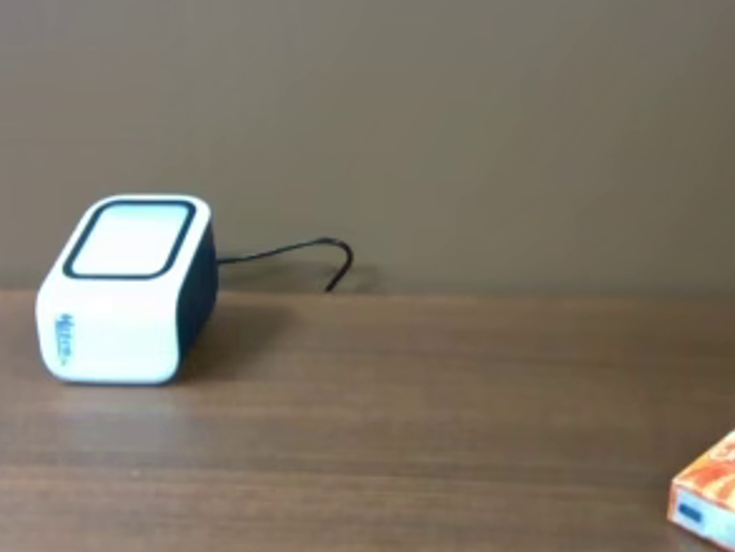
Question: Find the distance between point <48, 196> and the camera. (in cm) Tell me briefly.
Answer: Point <48, 196> has a depth from the camera of 66.8 cm.

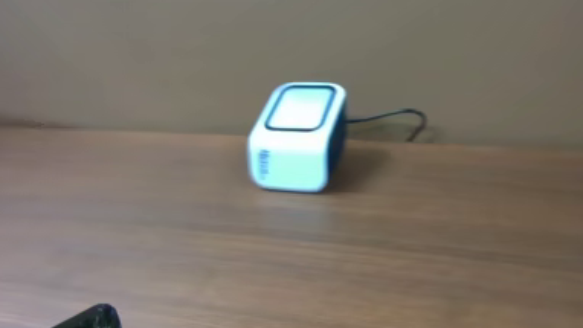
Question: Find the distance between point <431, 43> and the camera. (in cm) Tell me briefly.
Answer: Point <431, 43> has a depth from the camera of 57.4 cm.

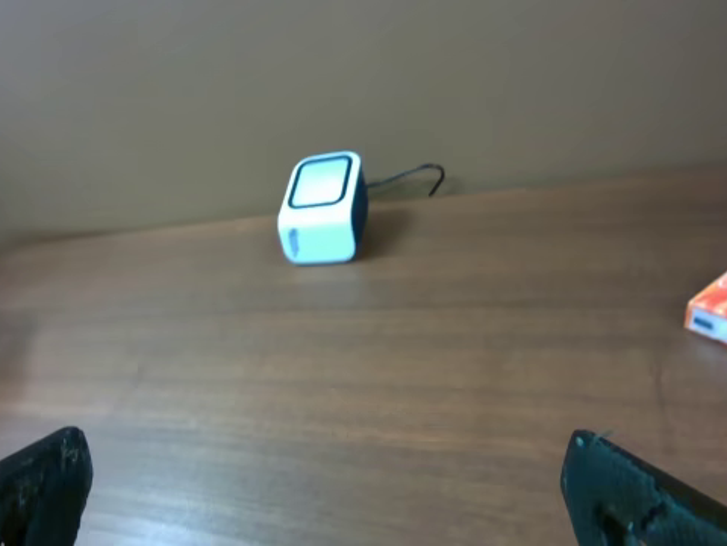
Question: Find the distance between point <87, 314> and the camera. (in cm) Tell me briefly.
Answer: Point <87, 314> has a depth from the camera of 59.9 cm.

